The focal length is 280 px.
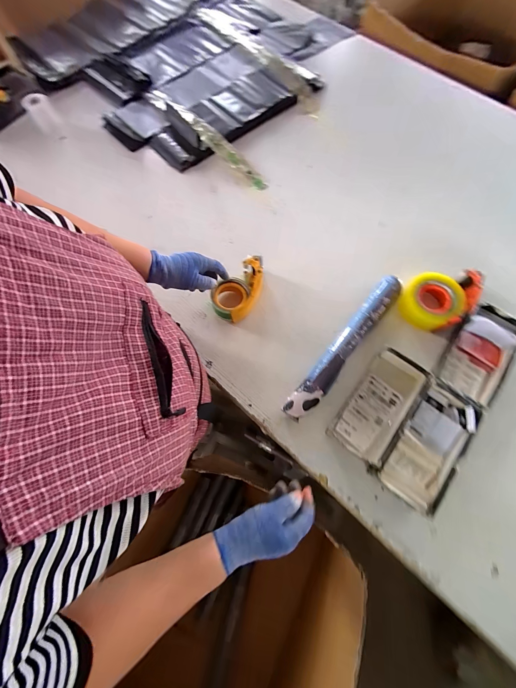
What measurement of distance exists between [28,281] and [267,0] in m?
1.37

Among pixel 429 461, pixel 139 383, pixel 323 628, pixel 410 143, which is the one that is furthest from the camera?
pixel 323 628

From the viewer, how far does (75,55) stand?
0.83m

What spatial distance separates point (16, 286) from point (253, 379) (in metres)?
0.44

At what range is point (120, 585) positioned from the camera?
341mm

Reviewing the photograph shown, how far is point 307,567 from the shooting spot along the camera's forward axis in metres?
1.31

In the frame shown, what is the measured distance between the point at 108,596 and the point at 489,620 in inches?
22.51

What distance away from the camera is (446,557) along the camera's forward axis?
0.48m

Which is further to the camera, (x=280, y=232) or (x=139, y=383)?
(x=280, y=232)

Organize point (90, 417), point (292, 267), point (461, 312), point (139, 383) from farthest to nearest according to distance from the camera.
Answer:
1. point (292, 267)
2. point (461, 312)
3. point (139, 383)
4. point (90, 417)

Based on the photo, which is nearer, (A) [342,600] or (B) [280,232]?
(B) [280,232]

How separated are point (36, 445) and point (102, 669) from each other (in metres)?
0.28

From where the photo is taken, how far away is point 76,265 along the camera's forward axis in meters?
0.24

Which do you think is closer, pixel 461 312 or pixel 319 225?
pixel 461 312

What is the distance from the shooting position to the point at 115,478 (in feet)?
0.73

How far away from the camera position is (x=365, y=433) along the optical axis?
1.775 ft

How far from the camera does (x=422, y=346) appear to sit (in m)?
0.59

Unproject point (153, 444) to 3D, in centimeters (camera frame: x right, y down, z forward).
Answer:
(-9.9, 9.5, 26.1)

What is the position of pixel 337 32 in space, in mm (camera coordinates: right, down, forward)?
(262, -1028, 909)

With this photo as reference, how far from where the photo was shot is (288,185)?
76.1cm

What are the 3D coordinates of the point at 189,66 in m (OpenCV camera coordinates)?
(-0.218, -0.887, 0.880)

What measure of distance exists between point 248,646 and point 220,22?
7.163 ft

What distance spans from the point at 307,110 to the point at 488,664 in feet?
6.05
